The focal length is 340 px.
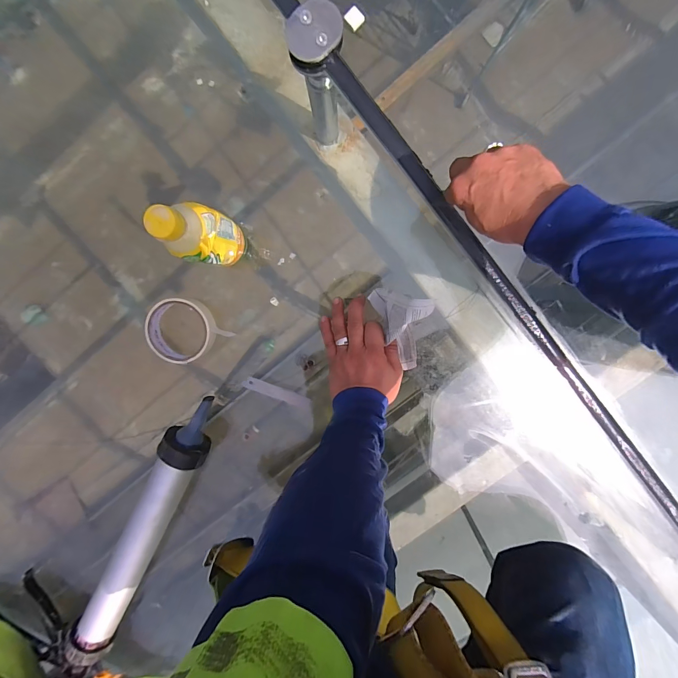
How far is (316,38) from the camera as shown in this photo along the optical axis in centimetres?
42.1

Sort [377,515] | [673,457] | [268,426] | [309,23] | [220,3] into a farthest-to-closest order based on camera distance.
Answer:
[268,426], [220,3], [673,457], [309,23], [377,515]

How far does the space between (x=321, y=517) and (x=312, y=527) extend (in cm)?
1.2

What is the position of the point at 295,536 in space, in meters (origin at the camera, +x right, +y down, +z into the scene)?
(-0.031, 0.140, 0.244)

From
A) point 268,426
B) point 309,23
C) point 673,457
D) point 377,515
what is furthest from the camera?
point 268,426

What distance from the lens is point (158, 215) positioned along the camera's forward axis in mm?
301

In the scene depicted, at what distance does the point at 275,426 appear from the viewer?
142.2 cm

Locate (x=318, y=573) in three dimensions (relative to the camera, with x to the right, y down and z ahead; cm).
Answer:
(-1.3, 15.3, 22.4)

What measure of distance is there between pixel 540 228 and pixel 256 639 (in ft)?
1.098

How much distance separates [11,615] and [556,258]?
0.970m

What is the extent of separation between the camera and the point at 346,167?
29.70 inches

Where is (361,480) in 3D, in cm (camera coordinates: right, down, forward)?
(2.1, 13.1, 31.7)

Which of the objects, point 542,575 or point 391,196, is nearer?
point 542,575

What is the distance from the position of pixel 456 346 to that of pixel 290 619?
735 millimetres

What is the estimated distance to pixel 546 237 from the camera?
279 millimetres

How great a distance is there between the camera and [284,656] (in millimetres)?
165

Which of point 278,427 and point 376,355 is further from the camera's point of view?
point 278,427

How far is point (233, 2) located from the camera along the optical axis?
2.178 feet

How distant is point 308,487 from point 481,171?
32.3cm

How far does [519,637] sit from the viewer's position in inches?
15.87

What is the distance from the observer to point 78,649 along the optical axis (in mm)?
531

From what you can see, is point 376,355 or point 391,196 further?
point 391,196

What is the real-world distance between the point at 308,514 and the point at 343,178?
2.235 ft
